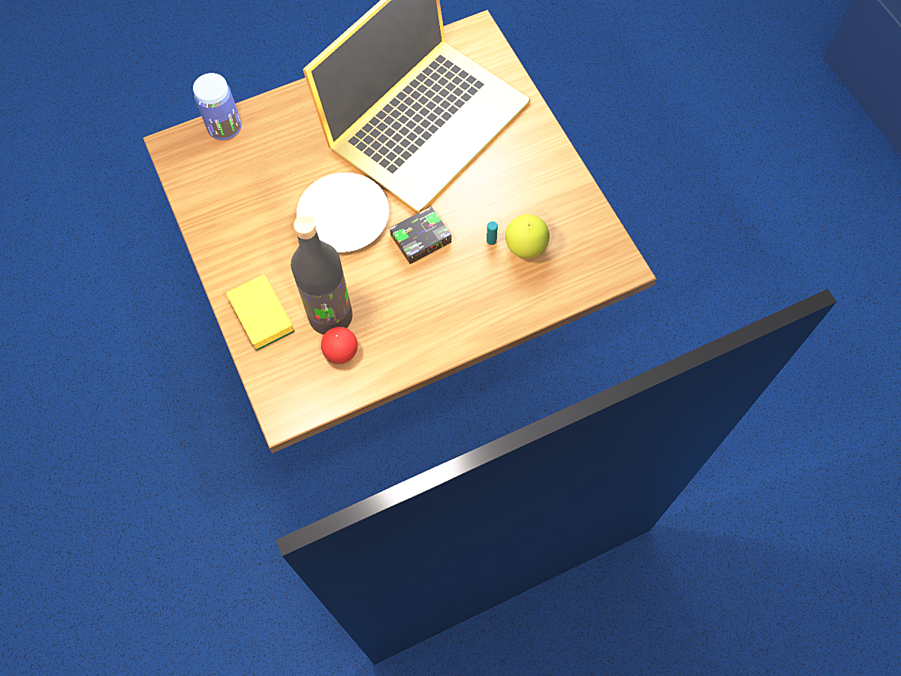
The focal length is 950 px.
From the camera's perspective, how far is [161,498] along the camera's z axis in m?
2.391

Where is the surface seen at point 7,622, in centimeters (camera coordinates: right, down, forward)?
(-105.3, 67.6, 227.1)

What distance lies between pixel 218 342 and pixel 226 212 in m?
0.907

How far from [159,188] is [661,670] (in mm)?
1876

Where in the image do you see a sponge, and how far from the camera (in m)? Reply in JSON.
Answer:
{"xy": [260, 312], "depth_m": 1.602}

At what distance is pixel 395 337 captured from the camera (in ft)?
5.292

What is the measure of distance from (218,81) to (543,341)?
3.893 feet

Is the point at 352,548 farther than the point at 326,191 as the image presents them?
No

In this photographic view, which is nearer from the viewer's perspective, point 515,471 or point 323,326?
point 515,471

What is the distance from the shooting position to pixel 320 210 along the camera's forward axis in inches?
67.38

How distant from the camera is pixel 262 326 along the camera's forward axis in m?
1.591

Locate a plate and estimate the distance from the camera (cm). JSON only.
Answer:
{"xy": [345, 209], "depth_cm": 171.2}

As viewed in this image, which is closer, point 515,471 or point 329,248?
point 515,471

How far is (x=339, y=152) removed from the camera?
1753 mm

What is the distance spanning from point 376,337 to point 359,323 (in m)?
0.040

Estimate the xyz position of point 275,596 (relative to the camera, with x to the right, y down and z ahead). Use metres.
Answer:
(-0.421, 0.619, 2.291)

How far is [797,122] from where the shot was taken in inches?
111.80

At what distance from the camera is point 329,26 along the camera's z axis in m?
3.004

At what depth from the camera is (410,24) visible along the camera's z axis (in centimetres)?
173.6
